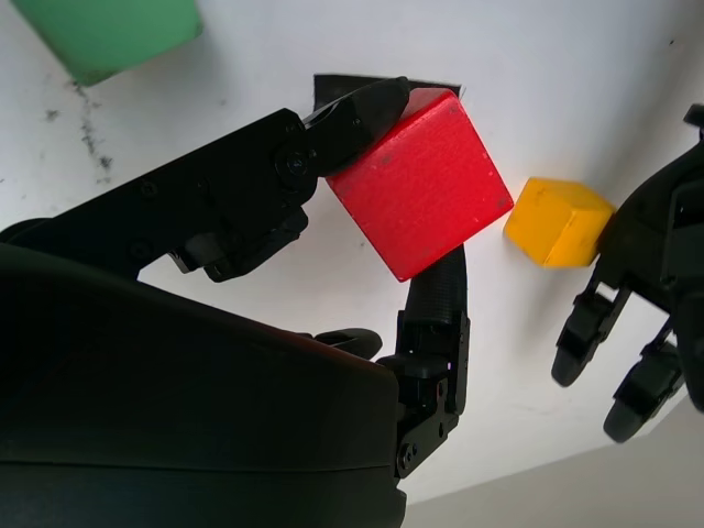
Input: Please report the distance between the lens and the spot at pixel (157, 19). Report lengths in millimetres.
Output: 141 millimetres
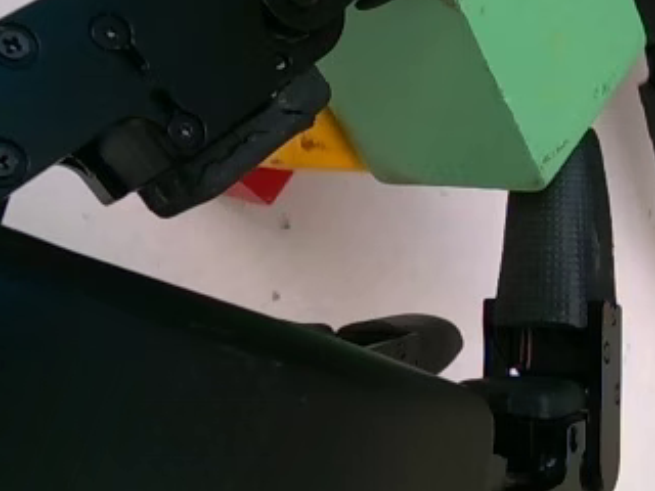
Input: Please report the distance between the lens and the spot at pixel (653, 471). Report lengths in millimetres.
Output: 455 millimetres
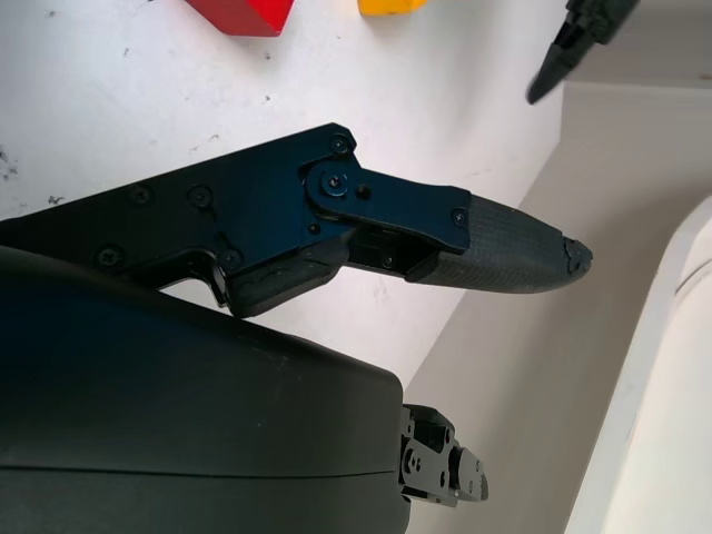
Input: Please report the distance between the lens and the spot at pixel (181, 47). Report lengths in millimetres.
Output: 241 millimetres
